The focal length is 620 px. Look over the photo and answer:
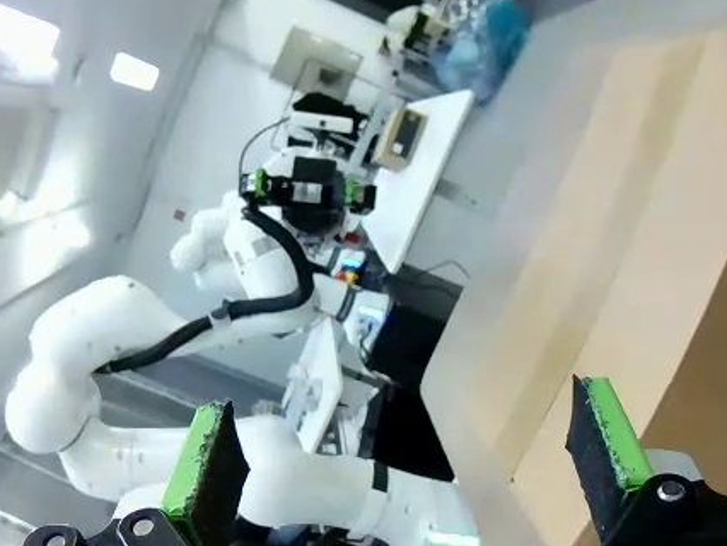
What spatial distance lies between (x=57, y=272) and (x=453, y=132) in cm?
345.9

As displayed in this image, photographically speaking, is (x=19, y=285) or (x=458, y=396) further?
(x=19, y=285)

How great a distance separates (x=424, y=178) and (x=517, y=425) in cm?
149.0

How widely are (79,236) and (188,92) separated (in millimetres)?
2133

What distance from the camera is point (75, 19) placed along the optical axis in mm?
2907

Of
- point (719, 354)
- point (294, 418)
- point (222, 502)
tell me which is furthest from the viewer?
point (294, 418)

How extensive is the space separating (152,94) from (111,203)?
97.5 cm

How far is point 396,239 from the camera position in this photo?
1.93 m

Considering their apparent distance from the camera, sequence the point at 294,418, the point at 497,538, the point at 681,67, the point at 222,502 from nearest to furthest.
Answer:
the point at 222,502, the point at 681,67, the point at 497,538, the point at 294,418

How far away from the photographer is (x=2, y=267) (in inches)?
124.35

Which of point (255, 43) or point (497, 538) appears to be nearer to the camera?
point (497, 538)

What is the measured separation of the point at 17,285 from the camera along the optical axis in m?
3.50

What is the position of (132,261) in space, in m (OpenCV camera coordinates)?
(-2.309, -0.104, 5.939)

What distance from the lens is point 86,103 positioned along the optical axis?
11.608 ft

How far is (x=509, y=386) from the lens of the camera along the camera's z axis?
48.5 centimetres

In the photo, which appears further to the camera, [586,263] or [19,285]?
[19,285]

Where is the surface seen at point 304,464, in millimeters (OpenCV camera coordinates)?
(-79, 255, 801)

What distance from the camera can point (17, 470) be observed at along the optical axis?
11.432ft

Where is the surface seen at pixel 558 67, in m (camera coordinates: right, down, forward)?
(1.083, -1.141, 3.218)

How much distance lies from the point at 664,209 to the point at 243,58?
19.913 feet

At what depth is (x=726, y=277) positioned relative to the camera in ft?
0.95

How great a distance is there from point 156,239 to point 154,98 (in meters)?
1.54

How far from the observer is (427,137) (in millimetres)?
2035
